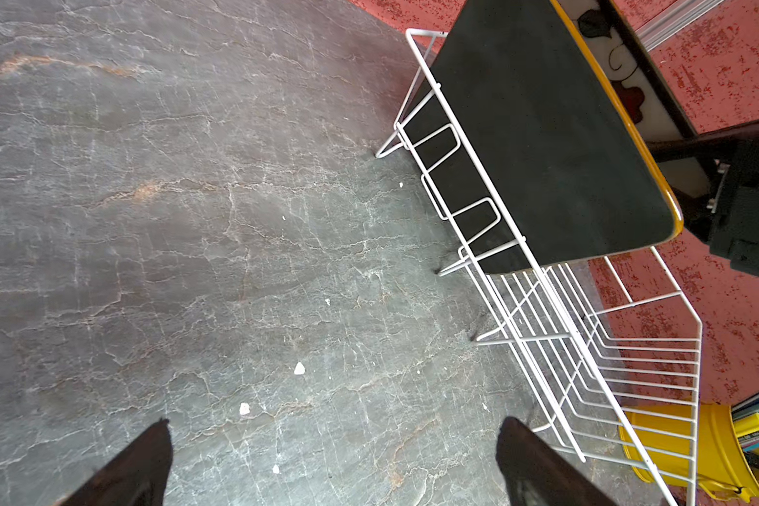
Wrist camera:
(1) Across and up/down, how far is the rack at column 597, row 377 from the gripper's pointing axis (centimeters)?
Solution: 21.9 centimeters to the right and 12.2 centimeters down
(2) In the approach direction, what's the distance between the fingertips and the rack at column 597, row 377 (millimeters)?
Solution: around 135 millimeters
